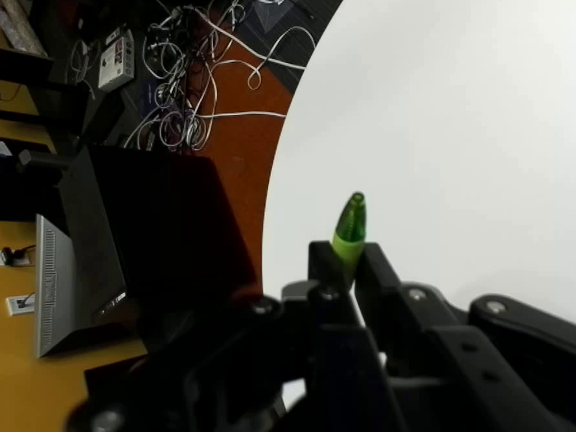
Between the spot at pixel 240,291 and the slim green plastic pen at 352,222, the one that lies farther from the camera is the spot at pixel 240,291.
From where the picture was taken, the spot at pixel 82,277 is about 53 inches away.
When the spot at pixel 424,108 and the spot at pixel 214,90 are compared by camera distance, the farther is the spot at pixel 214,90.
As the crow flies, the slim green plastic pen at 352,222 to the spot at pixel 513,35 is 8 inches.
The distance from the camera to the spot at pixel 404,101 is 13 inches.
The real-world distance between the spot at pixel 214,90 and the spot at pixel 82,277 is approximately 30 inches.
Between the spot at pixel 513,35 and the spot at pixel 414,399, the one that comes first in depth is the spot at pixel 414,399.
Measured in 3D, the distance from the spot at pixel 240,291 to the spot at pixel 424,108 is 47 inches.
